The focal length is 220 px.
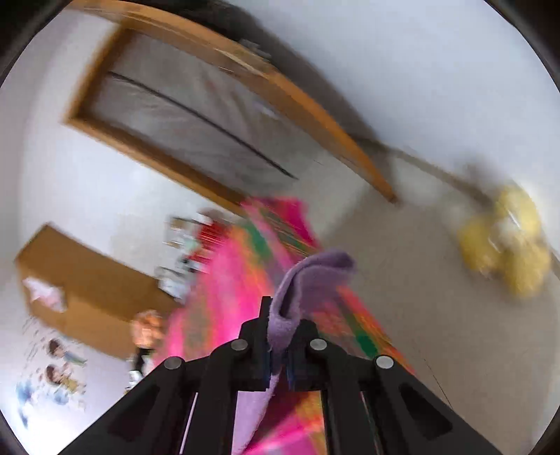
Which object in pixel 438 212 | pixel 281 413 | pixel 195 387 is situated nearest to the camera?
pixel 195 387

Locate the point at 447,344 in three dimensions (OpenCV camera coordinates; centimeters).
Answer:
(54.4, 31.8, 46.8)

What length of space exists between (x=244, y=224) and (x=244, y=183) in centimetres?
148.6

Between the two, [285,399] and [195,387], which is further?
[285,399]

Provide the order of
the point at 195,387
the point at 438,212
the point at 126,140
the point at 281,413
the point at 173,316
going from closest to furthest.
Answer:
the point at 195,387 → the point at 281,413 → the point at 173,316 → the point at 438,212 → the point at 126,140

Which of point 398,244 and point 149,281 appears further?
point 149,281

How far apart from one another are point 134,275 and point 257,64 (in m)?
1.874

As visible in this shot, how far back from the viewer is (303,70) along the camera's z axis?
83.4 cm

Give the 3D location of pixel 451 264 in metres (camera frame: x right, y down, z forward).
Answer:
(0.617, 0.068, 0.572)

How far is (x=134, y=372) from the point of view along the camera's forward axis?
101.6 centimetres

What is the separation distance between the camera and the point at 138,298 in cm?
147.7

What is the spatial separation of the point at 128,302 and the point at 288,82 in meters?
1.787

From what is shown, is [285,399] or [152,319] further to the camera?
[152,319]

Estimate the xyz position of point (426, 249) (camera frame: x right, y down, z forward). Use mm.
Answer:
(572, 13, 682)

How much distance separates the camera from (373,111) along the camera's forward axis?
0.765m

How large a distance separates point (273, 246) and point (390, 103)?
77.2cm

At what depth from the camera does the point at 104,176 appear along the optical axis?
1.176 metres

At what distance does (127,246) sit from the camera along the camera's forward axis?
5.078 ft

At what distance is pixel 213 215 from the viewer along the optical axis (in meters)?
1.567

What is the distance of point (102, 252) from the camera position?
149.7cm

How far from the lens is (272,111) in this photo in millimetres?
1484

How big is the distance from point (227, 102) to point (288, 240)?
5.218 feet

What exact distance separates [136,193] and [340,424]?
68.89 inches
